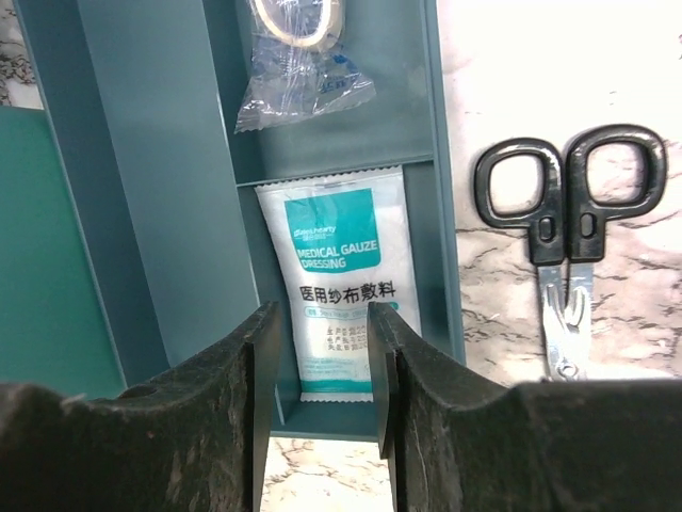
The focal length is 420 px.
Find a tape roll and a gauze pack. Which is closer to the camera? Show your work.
Tape roll: at (325, 36), depth ≈ 14.5 cm
Gauze pack: at (339, 229), depth ≈ 17.0 cm
Comparison: 14.5 < 17.0
Closer: tape roll
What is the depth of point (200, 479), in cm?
6.4
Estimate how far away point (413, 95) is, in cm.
15.6
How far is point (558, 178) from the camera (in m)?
0.148
